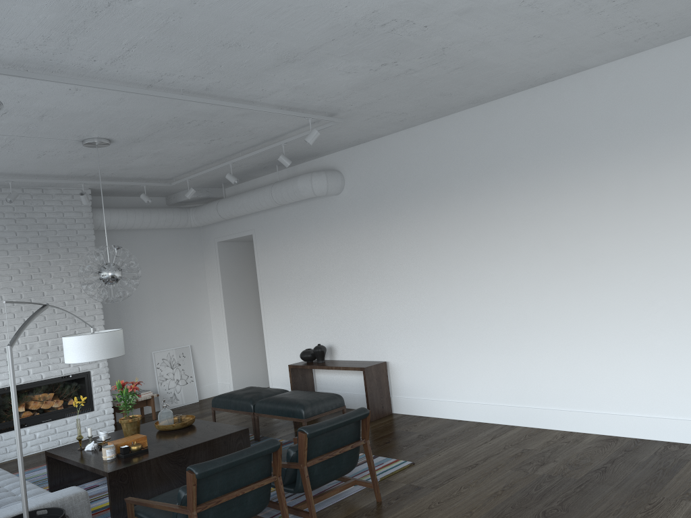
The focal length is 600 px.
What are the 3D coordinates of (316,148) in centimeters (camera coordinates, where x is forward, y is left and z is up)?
(715, 34, 132)

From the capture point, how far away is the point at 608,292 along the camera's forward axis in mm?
5237

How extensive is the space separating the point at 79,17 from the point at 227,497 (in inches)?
112

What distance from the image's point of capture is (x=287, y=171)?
8156mm

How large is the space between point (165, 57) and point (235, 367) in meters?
6.36

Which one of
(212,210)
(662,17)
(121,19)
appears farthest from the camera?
(212,210)

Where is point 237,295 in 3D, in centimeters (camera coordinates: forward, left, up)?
(964, 173, -58)

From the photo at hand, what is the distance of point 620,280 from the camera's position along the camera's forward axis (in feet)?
16.9

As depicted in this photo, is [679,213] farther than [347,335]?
No

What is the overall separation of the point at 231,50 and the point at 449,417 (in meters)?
4.44

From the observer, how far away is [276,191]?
7.65m

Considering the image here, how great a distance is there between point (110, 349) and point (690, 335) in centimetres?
454

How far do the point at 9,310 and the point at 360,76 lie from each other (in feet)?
17.0

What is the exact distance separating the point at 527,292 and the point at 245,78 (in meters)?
3.28

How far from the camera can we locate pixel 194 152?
6.63 meters

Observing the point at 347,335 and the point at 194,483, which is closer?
the point at 194,483

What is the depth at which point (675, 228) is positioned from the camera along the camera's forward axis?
4830mm

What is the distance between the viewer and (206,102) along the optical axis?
4665mm

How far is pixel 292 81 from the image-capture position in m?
4.64

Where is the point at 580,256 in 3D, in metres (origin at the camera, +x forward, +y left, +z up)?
(5.39, -2.12, 0.02)

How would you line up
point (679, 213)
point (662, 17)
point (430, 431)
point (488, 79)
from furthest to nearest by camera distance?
1. point (430, 431)
2. point (488, 79)
3. point (679, 213)
4. point (662, 17)

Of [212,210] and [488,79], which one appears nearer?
[488,79]

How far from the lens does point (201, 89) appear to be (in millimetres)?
4588
